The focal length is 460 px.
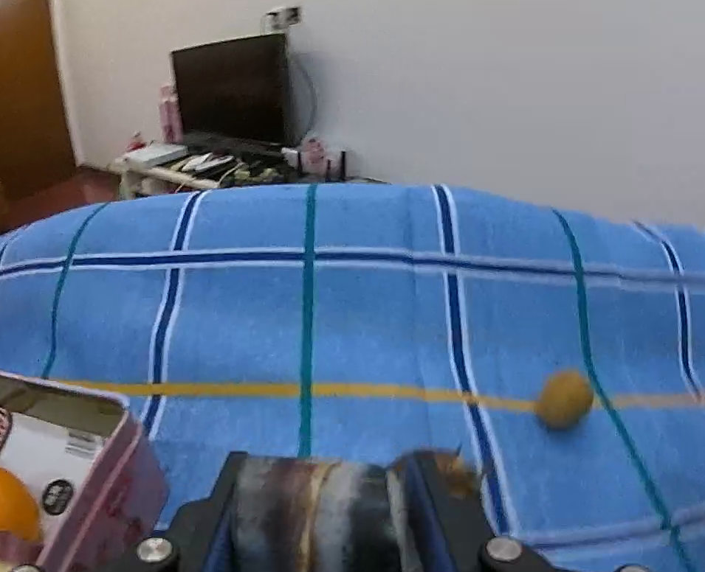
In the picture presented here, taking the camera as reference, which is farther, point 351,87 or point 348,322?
point 351,87

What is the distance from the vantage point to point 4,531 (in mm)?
103

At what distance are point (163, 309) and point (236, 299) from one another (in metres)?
0.042

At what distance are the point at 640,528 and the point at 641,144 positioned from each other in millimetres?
1132

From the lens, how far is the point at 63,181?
3615 mm

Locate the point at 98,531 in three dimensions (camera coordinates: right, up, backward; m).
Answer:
(-0.083, -0.077, -0.113)

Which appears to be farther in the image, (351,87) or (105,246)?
(351,87)

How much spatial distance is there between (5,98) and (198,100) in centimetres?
270.9

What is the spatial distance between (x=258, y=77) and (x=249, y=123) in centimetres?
21.1

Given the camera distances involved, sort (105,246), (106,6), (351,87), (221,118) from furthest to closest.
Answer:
(106,6)
(221,118)
(351,87)
(105,246)

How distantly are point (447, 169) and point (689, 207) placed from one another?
0.749 m

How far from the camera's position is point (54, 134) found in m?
3.403

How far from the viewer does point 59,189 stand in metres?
3.404

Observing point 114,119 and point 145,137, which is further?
point 114,119

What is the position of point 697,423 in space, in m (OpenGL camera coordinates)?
(0.192, -0.067, -0.187)

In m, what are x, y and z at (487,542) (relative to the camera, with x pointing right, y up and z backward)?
(0.027, -0.048, -0.074)

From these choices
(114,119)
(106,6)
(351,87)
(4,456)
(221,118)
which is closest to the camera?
(4,456)

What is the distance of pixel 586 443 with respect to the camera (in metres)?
0.182

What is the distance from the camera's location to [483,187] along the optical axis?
1331 mm

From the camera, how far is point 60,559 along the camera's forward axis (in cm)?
9.4

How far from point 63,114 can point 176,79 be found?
248.8 cm

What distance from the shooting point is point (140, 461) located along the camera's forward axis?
14.2 centimetres

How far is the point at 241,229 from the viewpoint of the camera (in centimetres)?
25.9
